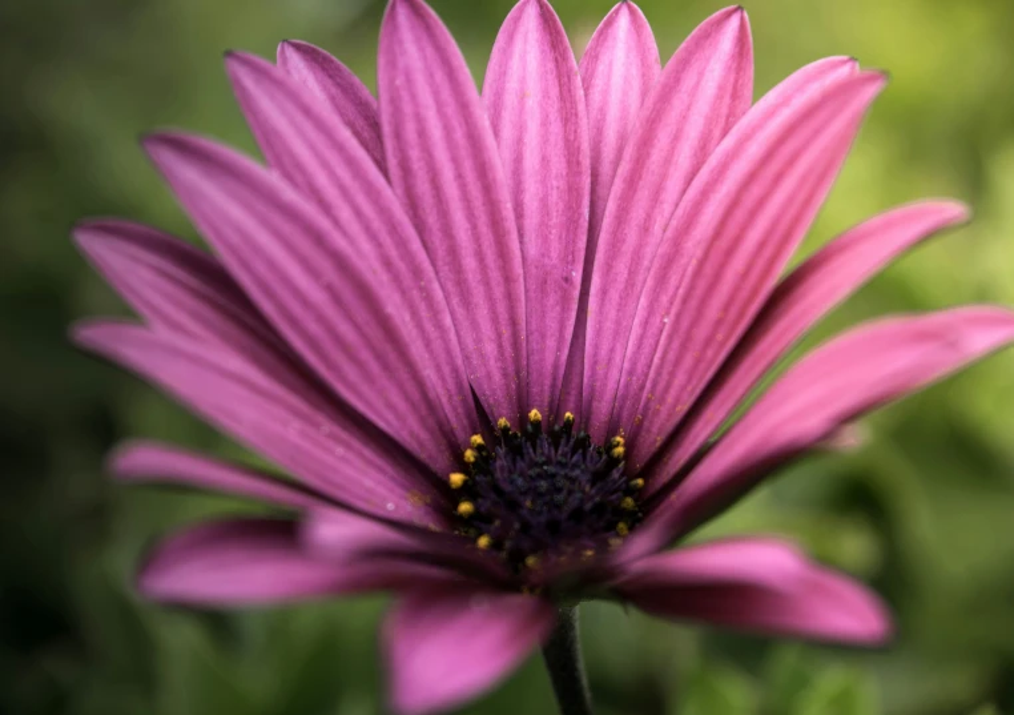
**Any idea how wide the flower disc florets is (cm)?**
1.3 centimeters

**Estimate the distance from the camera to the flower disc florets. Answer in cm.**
13.1 centimeters

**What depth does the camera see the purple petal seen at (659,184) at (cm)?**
11.9 centimeters

